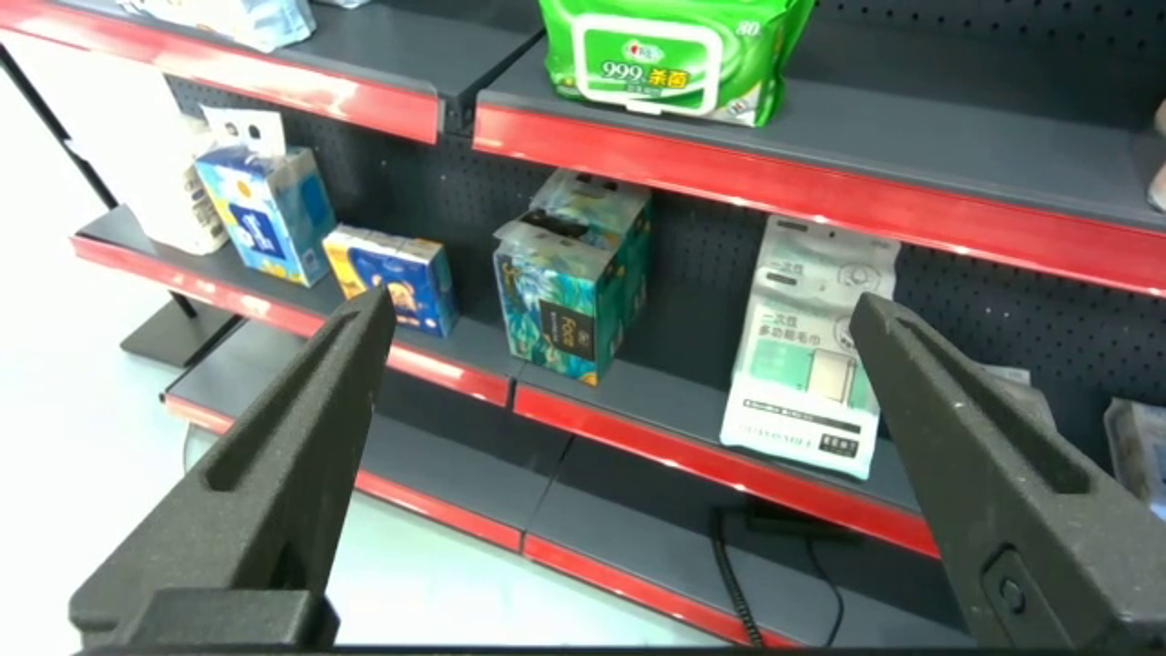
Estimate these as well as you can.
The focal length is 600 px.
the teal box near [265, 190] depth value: 0.76 m
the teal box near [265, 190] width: 0.14 m
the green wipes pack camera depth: 0.43 m
